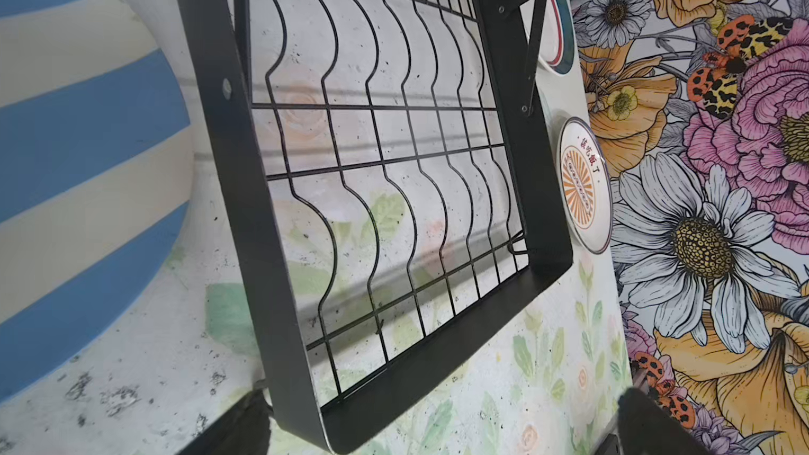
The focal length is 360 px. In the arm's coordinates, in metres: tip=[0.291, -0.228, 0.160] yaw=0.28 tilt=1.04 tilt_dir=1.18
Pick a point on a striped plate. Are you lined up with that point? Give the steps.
Striped plate: at (60, 151)
Where the gripper would land if it went straight down: (294, 379)
Error right in the image ≈ -0.086 m
Error up in the image ≈ 0.087 m
Image right, in the arm's axes = (cos(yaw), sin(yaw)) = (cos(0.28), sin(0.28)) = (0.961, 0.276)
Image up, in the arm's axes = (-sin(yaw), cos(yaw)) = (-0.276, 0.961)
Move = error right × image right + error up × image up = -0.086 × (0.961, 0.276) + 0.087 × (-0.276, 0.961) = (-0.107, 0.060) m
Goal = tip + move = (0.291, -0.228) + (-0.107, 0.060) = (0.184, -0.168) m
Distance to move = √((-0.107)² + 0.060²) = 0.123 m
Lined up (within 0.02 m)? 0.123 ≥ 0.02, so no
